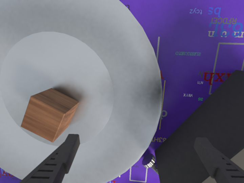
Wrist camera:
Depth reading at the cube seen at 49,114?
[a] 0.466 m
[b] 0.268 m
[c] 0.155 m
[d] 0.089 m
[c] 0.155 m
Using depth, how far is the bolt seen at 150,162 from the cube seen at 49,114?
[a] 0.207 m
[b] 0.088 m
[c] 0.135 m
[c] 0.135 m
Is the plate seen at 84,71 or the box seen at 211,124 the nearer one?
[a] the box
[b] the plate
[a] the box
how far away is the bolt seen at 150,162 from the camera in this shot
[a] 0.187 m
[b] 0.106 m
[a] 0.187 m
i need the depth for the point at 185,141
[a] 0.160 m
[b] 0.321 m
[a] 0.160 m
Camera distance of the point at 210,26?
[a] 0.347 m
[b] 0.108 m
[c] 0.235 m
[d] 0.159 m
[d] 0.159 m
